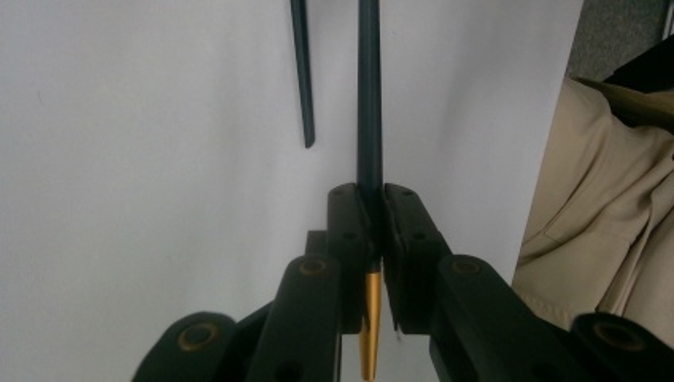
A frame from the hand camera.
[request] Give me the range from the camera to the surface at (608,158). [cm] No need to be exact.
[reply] 31 centimeters.
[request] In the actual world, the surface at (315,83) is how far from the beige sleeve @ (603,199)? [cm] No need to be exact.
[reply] 29 centimeters.
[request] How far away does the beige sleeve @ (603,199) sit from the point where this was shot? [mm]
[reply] 310 millimeters.
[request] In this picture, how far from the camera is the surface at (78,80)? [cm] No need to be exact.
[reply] 16 centimeters.
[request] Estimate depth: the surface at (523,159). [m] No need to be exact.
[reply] 0.20 meters.
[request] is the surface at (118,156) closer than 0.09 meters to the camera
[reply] No.
